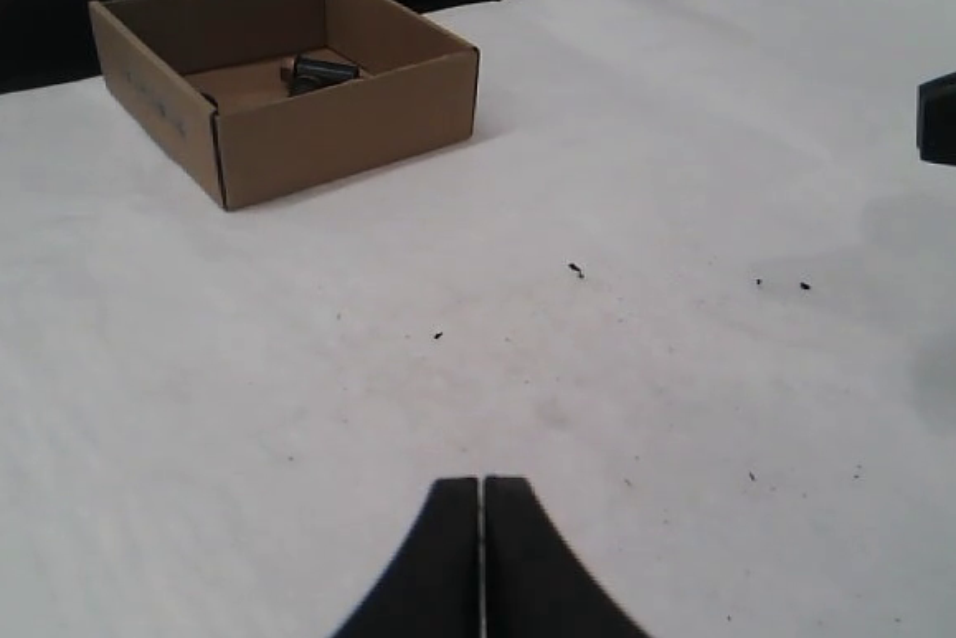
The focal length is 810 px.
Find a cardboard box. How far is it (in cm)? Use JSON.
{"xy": [298, 156], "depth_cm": 38.7}
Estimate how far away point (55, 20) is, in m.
0.51
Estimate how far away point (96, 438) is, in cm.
27.0
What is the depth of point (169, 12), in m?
0.46
